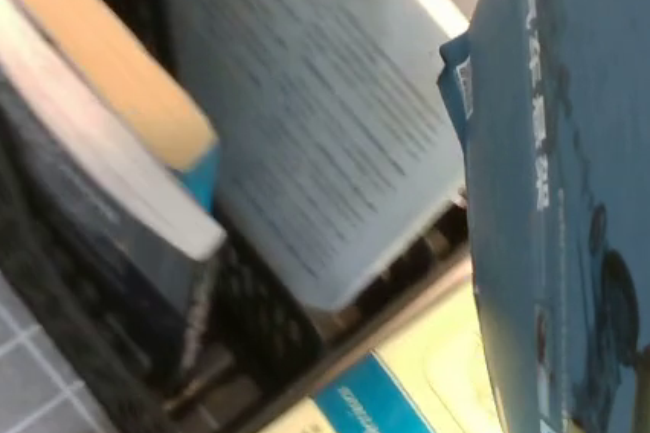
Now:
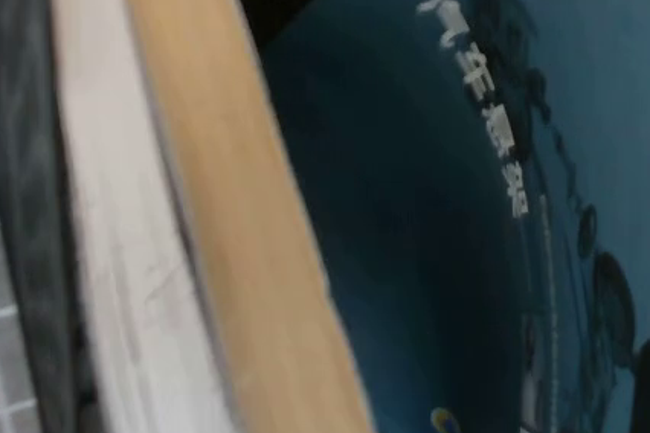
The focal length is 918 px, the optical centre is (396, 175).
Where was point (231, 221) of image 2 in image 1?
[68, 30]
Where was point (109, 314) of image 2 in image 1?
[22, 81]
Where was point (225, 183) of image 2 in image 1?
[57, 13]
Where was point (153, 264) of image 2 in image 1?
[34, 55]
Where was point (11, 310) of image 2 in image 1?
out of view
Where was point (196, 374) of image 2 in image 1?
[77, 97]
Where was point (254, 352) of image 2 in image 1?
[104, 86]
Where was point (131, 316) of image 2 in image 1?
[34, 79]
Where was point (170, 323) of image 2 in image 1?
[54, 78]
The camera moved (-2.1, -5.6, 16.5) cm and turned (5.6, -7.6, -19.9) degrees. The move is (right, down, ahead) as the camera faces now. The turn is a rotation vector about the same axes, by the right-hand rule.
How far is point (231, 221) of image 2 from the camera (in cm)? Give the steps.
Same point in image 1: (68, 30)
Lens distortion: small
Without the rotation = (68, 30) rotated by (-5.6, 7.6, 19.9) degrees = (251, 45)
Parallax in y = 45 - 221 = -176 px
Pixels from centre = 45 - 175 = -130 px
Depth = (focal length · move down - pixels from centre · move ahead) / parallax = (918 · (-5.6) - (-130) · 16.5) / (-176) = (-5140.8 - (-2145)) / (-176) = -2995.8 / (-176) = 17.0 cm
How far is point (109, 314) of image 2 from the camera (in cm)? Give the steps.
Same point in image 1: (22, 81)
Lens distortion: small
Without the rotation = (22, 81) rotated by (-5.6, 7.6, 19.9) degrees = (194, 76)
Parallax in y = 76 - 314 = -238 px
Pixels from centre = 76 - 175 = -99 px
Depth = (focal length · move down - pixels from centre · move ahead) / parallax = (918 · (-5.6) - (-99) · 16.5) / (-238) = (-5140.8 - (-1633.5)) / (-238) = -3507.3 / (-238) = 14.7 cm
